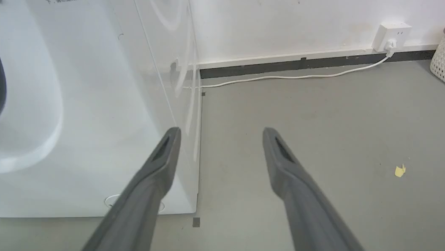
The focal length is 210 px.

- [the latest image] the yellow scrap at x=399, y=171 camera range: 512 mm.
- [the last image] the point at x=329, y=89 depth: 721 mm.
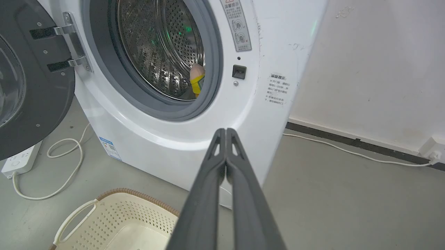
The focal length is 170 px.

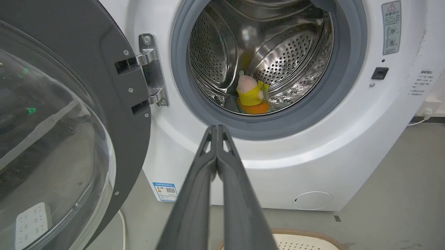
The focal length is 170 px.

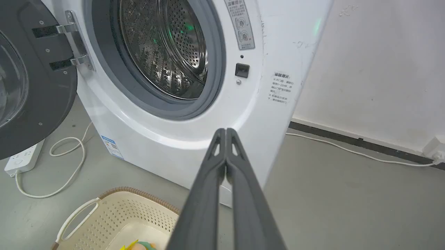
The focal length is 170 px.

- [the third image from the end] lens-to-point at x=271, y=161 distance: 355 mm.
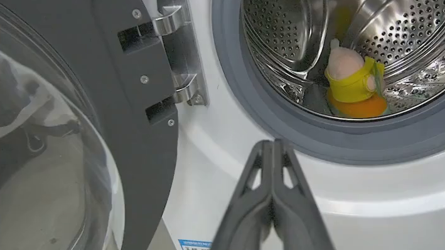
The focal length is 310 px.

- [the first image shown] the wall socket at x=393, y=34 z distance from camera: 698 mm.
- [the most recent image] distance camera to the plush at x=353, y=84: 520 mm.
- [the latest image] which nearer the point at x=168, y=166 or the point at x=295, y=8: The point at x=168, y=166.
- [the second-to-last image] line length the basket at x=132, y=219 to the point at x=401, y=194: 983 mm.
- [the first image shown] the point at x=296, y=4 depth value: 637 mm.
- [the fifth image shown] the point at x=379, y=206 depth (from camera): 399 mm.
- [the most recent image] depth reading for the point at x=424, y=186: 368 mm.
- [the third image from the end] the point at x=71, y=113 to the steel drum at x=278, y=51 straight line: 633 mm.
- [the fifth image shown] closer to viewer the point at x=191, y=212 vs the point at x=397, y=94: The point at x=191, y=212.
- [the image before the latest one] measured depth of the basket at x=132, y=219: 523 mm.
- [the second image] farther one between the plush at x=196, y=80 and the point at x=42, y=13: The plush at x=196, y=80.
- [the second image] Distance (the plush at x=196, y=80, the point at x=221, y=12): 333 mm.
